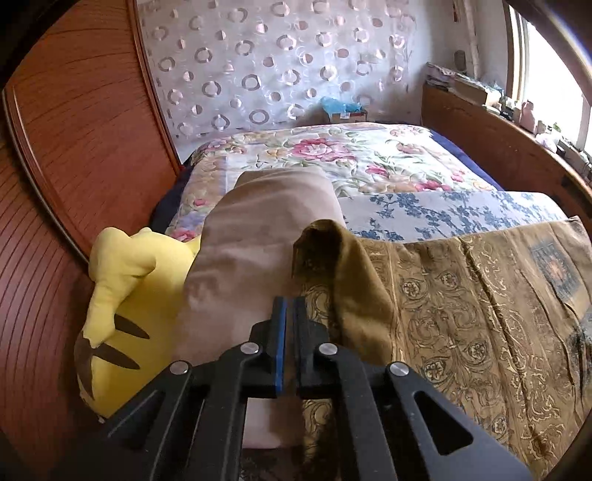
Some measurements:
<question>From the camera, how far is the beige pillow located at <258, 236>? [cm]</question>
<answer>18.4 centimetres.</answer>
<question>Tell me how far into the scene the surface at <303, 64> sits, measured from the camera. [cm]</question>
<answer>133.8 centimetres.</answer>
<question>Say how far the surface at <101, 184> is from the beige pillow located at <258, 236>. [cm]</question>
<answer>59.8 centimetres.</answer>
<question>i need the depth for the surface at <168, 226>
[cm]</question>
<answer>60.4 centimetres.</answer>
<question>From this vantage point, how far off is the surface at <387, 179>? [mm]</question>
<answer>735 millimetres.</answer>
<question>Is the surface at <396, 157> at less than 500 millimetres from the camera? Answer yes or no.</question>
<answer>No.</answer>
